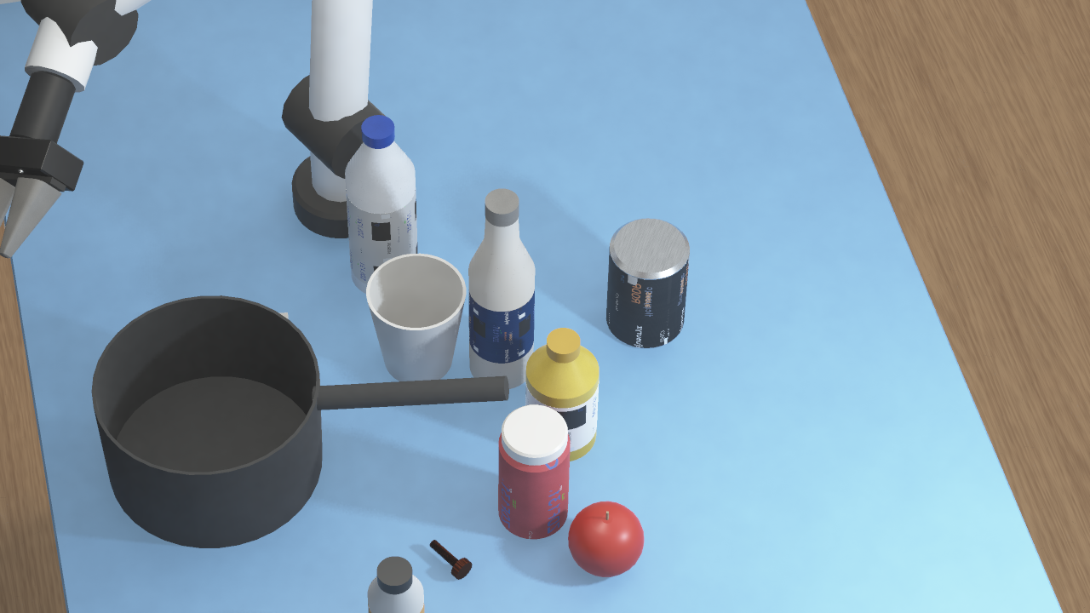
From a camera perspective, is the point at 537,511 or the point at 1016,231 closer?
the point at 537,511

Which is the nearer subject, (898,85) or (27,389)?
(27,389)

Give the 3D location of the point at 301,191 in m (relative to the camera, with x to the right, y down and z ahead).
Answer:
(-0.235, -0.112, 2.764)

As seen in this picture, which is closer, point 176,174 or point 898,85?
point 176,174

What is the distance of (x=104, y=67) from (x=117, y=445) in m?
0.581

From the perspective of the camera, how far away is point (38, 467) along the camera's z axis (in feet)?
12.211

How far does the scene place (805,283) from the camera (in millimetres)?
2745

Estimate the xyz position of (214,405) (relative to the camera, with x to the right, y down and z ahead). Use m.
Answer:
(-0.305, 0.092, 2.637)

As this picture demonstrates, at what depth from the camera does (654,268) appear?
261.0 centimetres

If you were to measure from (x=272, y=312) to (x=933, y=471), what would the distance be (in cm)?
61.8

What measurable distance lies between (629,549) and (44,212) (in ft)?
1.931

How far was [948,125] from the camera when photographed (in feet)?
13.554

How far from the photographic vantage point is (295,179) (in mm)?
2775

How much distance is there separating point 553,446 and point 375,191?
1.042 ft

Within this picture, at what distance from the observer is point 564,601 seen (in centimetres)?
251.0

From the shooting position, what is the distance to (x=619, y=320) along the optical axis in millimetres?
2670

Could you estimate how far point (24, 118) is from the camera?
8.222 feet

